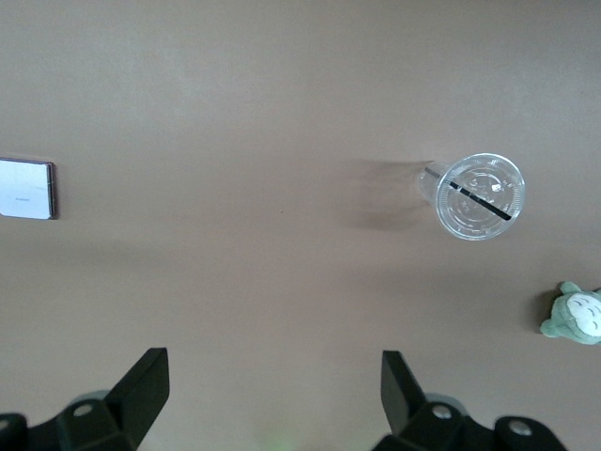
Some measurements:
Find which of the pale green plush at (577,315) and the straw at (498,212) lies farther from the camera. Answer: the pale green plush
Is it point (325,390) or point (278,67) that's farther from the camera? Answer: point (325,390)
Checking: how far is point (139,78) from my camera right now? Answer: about 508 millimeters
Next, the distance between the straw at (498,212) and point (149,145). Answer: about 466 millimeters
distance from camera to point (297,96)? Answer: about 510 millimeters
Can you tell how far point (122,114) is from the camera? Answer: about 520 millimeters
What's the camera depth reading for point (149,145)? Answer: about 531 millimeters
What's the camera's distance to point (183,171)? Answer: about 540 millimeters
